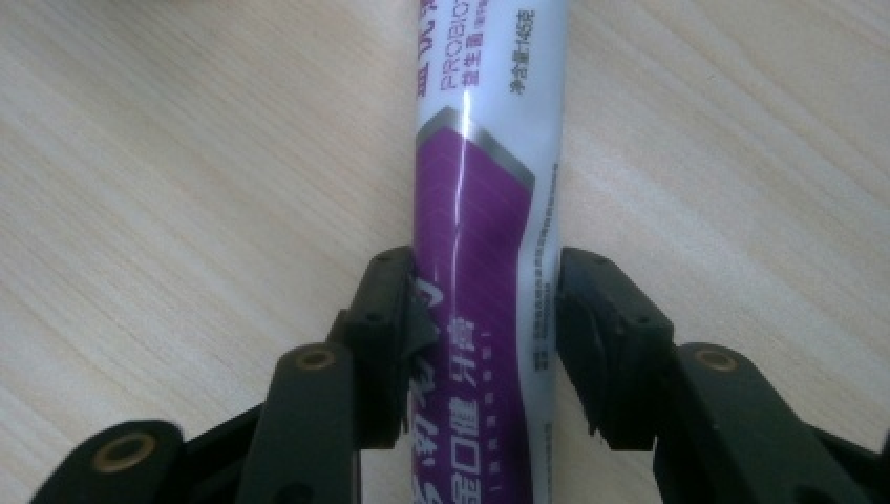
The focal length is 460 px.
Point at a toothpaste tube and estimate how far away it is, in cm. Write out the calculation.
Position in the image: (490, 40)
Edges: (416, 250), (556, 253)
Size in pixels = √((556 − 416)² + (253 − 250)²) = 140 px
Actual size ≈ 2.6 cm
Depth = focal length × actual size / size in pixels = 460 × 2.6 / 140 = 8.5 cm
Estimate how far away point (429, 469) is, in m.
0.084
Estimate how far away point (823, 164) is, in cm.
11.8
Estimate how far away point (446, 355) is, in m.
0.080
